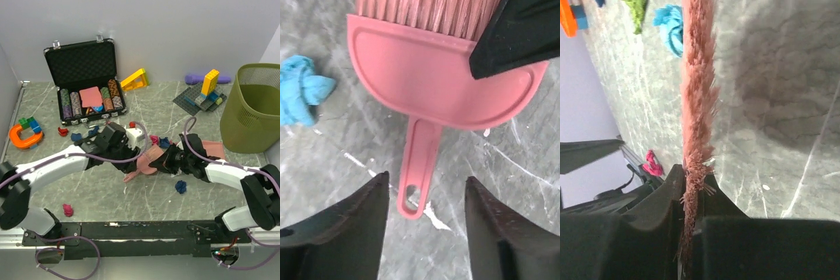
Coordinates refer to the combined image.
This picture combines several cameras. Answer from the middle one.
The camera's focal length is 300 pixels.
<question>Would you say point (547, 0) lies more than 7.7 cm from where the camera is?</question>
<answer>Yes.</answer>
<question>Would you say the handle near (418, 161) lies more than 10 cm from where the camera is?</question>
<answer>Yes.</answer>
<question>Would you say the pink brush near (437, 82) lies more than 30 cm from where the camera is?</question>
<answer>No.</answer>
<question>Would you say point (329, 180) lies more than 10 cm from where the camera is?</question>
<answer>Yes.</answer>
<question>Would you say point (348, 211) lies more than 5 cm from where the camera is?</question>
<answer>Yes.</answer>
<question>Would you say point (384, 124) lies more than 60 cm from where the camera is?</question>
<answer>No.</answer>
